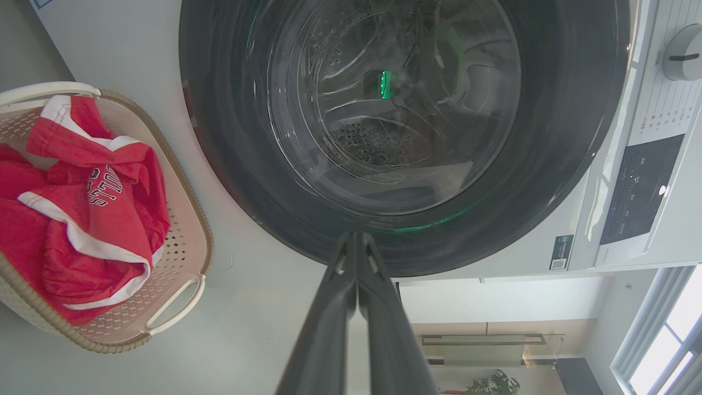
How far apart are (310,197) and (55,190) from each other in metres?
0.240

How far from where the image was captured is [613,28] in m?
0.205

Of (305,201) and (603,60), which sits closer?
(603,60)

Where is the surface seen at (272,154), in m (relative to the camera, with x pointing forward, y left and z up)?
(0.311, 0.091, 0.040)

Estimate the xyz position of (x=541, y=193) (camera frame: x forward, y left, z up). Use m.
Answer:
(0.281, -0.202, -0.005)

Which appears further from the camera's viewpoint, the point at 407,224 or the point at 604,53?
the point at 407,224

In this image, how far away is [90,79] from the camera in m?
0.276

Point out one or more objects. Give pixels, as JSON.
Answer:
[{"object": "dial", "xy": [683, 52]}]

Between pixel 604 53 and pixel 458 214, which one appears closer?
pixel 604 53

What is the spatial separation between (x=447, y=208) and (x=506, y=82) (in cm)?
14.9

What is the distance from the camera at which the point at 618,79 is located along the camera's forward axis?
222mm

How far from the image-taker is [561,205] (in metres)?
0.294

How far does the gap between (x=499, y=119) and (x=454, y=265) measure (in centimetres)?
17.3

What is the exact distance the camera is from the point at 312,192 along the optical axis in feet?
1.085

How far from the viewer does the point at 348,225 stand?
13.45 inches

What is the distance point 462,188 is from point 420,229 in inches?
2.72

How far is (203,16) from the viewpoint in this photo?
22.8 cm

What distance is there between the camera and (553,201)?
0.282 meters
